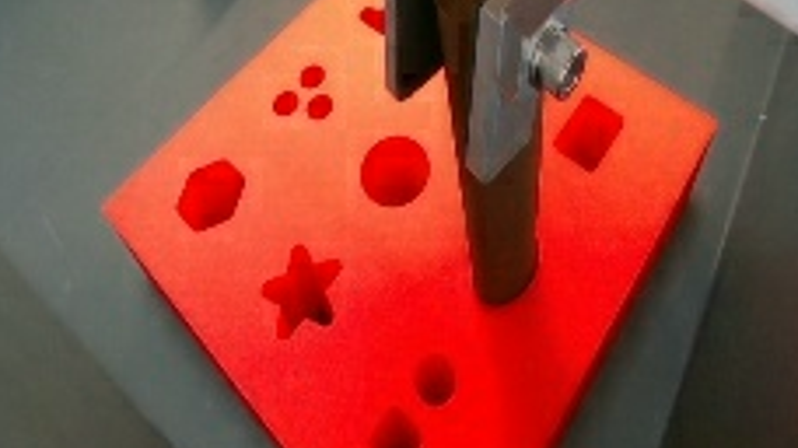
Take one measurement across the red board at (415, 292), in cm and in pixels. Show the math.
Real size ~ 23.5 cm
Edge pixels: (156, 155), (586, 383)
Apparent size = sqrt((586 - 156)**2 + (383 - 155)**2) = 487 px
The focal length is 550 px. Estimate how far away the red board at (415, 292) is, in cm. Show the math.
Depth = focal length * real size / apparent size = 550 * 23.5 / 487 = 26.5 cm
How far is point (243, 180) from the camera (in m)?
0.291
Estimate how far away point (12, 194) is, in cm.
36.1
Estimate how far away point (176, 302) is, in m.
0.254
